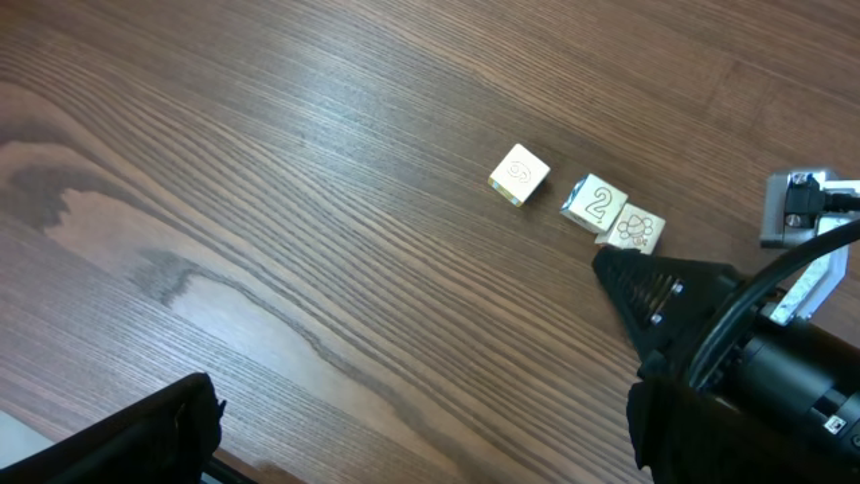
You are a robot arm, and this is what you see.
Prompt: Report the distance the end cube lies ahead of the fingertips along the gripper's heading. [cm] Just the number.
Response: 21.6

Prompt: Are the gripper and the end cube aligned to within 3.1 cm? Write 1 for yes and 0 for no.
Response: 0

